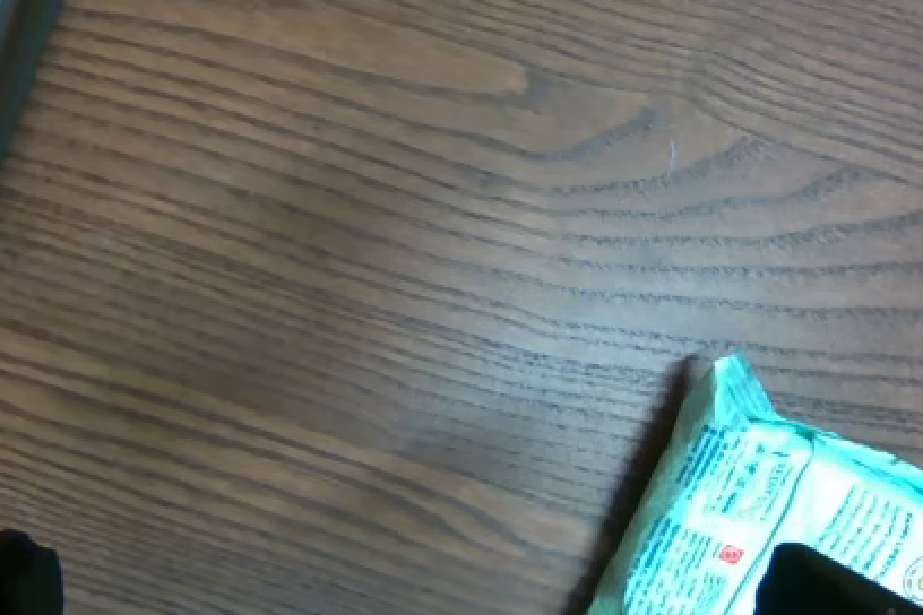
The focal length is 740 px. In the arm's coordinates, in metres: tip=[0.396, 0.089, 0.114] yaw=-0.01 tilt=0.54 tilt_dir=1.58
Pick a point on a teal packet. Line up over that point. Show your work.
Teal packet: pixel (763, 482)
Spot straight below the gripper: (402, 467)
Offset right in the image: about 0.091 m
Offset up in the image: about 0.001 m
Image right, in the arm's axes = (cos(yaw), sin(yaw)) = (cos(-0.01), sin(-0.01)) = (1.000, -0.010)
Image up, in the arm's axes = (-sin(yaw), cos(yaw)) = (0.010, 1.000)
Move = offset right * image right + offset up * image up = 0.091 * (1.000, -0.010) + 0.001 * (0.010, 1.000) = (0.091, 0.000) m
Goal = tip + move = (0.396, 0.089) + (0.091, 0.000) = (0.487, 0.089) m
Length of the move = sqrt(0.091^2 + 0.000^2) = 0.091 m
Lined up before the move (within 0.02 m)? 0.091 >= 0.02, so no
